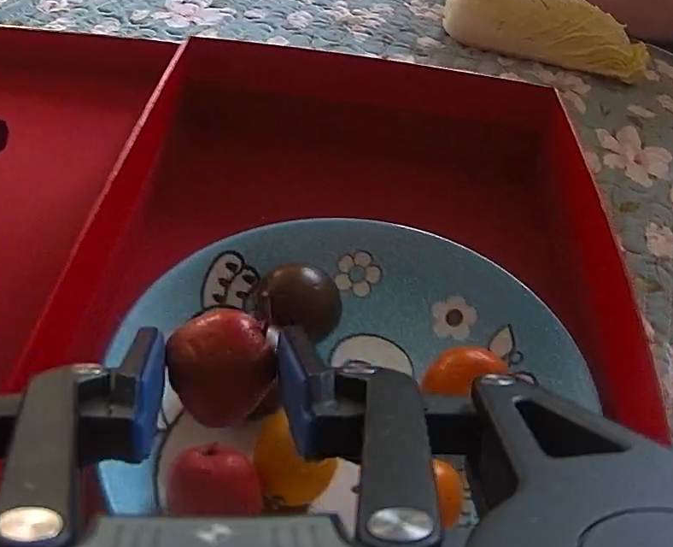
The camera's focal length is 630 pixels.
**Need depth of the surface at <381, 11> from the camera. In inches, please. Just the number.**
22.8

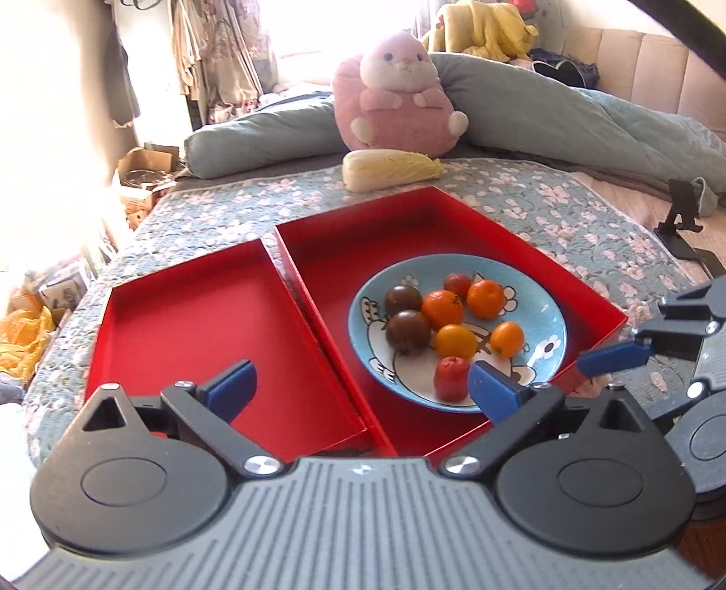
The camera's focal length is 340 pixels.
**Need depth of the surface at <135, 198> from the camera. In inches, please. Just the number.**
61.8

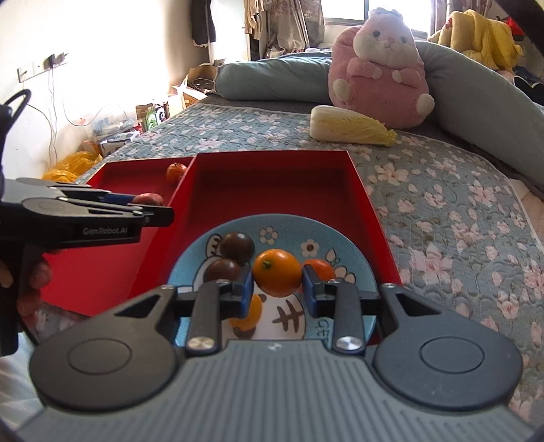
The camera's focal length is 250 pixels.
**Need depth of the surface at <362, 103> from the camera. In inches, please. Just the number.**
23.6

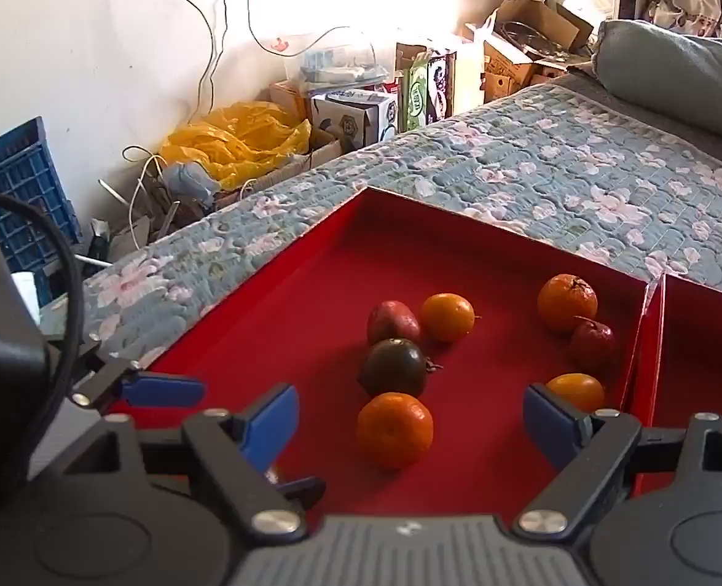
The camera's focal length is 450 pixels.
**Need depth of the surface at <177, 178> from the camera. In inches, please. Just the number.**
38.2

